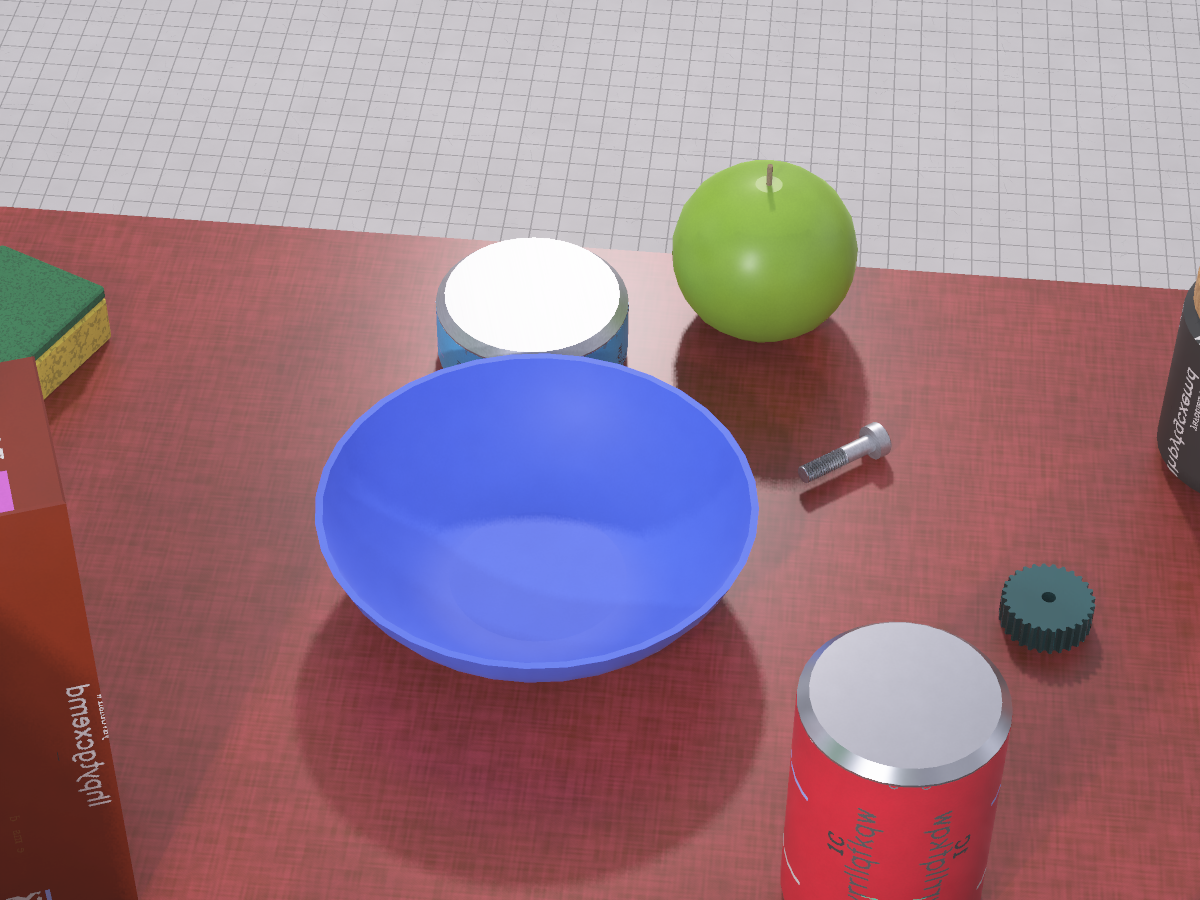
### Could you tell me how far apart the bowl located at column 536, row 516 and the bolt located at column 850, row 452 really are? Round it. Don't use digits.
fourteen centimetres

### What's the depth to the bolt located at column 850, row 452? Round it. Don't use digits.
one hundred fifteen centimetres

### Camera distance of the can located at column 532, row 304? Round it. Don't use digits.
one hundred eighteen centimetres

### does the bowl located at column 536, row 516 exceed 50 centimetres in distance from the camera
yes

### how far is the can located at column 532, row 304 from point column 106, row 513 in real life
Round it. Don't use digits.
twenty centimetres

